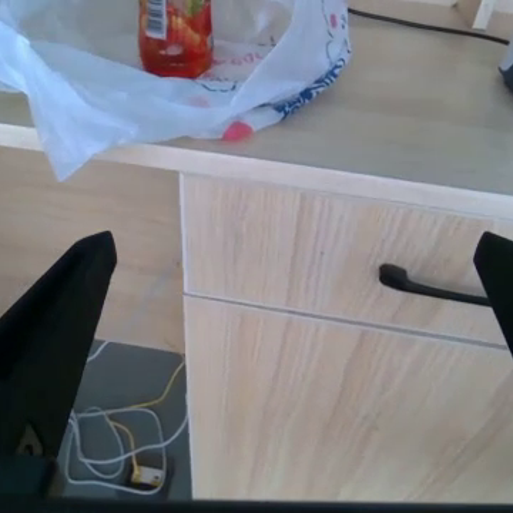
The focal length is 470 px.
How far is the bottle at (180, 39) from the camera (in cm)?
38.0
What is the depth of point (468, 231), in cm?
32.9
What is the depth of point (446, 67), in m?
0.47
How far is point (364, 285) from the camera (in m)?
0.38
